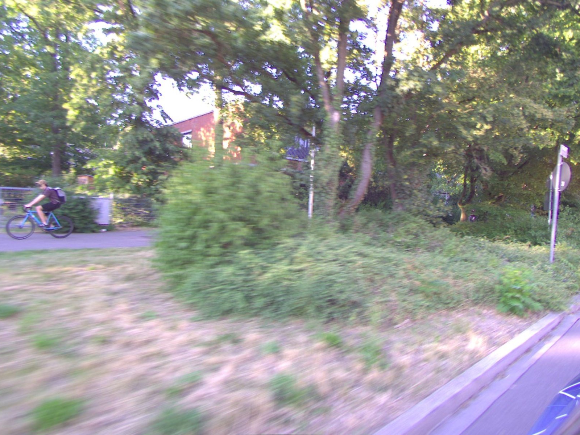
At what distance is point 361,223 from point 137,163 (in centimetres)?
1133

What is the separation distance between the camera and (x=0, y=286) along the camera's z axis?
4954mm

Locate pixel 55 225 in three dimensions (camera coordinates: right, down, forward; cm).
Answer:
(-716, 23, 1082)

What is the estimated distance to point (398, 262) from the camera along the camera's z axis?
18.7 ft

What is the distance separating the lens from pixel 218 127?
5601 millimetres

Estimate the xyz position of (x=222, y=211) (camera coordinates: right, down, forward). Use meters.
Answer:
(-0.93, -0.08, 4.92)

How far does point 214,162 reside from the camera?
18.6 feet

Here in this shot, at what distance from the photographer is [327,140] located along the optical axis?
8035 millimetres

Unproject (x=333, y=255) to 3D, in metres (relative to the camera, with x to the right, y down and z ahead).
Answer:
(0.60, 0.51, 5.01)

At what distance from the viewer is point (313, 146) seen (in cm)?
934

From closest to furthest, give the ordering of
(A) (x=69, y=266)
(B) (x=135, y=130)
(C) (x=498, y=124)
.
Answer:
(A) (x=69, y=266) → (C) (x=498, y=124) → (B) (x=135, y=130)

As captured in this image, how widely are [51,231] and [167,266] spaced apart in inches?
309

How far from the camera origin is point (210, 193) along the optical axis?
512 centimetres

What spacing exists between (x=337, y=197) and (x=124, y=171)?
36.1 ft

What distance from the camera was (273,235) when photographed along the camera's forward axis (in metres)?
5.50

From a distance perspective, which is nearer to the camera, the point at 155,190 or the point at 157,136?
the point at 155,190

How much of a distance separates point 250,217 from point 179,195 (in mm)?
1199

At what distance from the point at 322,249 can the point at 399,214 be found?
5.85m

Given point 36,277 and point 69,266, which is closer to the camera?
point 36,277

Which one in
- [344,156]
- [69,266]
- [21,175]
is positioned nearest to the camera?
[69,266]

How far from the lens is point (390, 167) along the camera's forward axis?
9723 mm

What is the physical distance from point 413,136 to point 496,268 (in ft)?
14.6

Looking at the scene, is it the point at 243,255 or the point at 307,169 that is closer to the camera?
the point at 243,255
